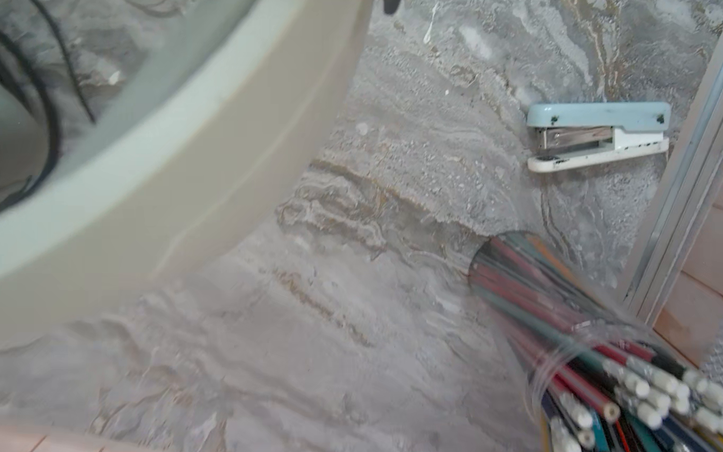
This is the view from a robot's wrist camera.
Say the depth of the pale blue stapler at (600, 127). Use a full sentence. Looking through the camera, the pale blue stapler at (600, 127) is about 27.3 cm away.
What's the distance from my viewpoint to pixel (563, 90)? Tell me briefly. The camera's distance to pixel (563, 90) comes out to 28.8 cm.
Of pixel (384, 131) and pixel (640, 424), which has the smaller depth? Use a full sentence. Looking at pixel (384, 131) and pixel (640, 424), the camera sits closer to pixel (640, 424).
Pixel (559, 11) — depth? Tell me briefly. The distance from the camera to pixel (559, 11) is 27.0 cm.
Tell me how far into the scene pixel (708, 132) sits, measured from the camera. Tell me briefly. The distance from the camera to pixel (708, 132) is 31.3 cm.
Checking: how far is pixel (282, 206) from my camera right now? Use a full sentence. In this image, the depth of pixel (282, 206) is roughly 33.0 cm.
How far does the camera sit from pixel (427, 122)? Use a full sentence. From the viewpoint of this photo, pixel (427, 122) is 30.1 cm away.
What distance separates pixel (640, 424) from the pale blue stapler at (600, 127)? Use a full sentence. The segment joining pixel (640, 424) and the pale blue stapler at (600, 127) has a length of 19.1 cm.
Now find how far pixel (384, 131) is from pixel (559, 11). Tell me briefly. The 3D distance between pixel (559, 11) and pixel (384, 131) comes to 16.3 cm.
